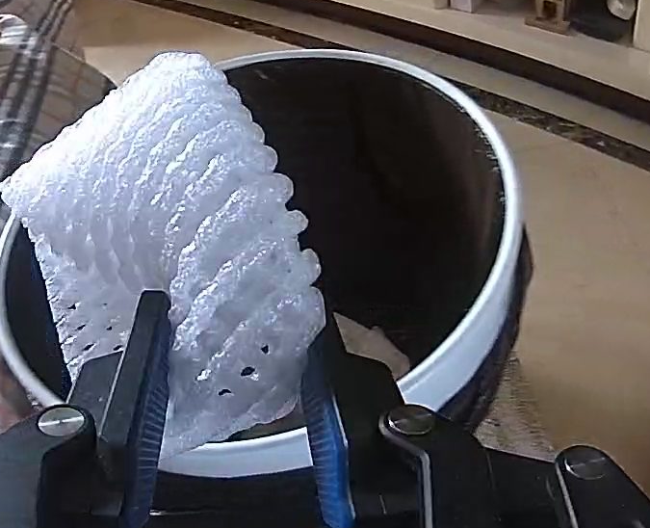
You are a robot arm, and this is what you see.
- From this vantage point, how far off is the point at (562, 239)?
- 81.8 cm
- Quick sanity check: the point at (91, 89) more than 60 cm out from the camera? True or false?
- False
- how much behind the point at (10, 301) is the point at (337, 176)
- 10.9 cm
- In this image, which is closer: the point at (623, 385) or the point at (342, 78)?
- The point at (342, 78)
